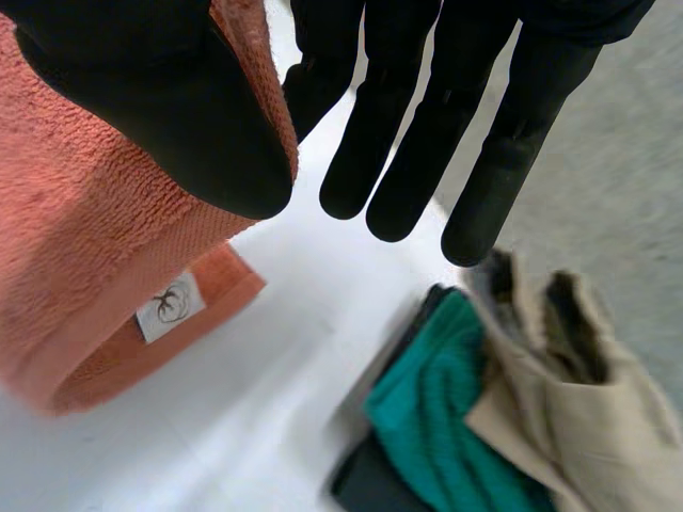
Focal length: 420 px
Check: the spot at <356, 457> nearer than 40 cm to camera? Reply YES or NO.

YES.

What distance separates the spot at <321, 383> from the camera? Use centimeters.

33.8 cm from the camera.

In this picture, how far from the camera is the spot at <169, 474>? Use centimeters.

About 23.4 cm from the camera.

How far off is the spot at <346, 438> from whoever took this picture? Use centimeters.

About 32.6 cm.

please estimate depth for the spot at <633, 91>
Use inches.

About 20.4 in from the camera.

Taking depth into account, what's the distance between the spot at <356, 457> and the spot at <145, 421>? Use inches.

About 5.3 in, straight-line.

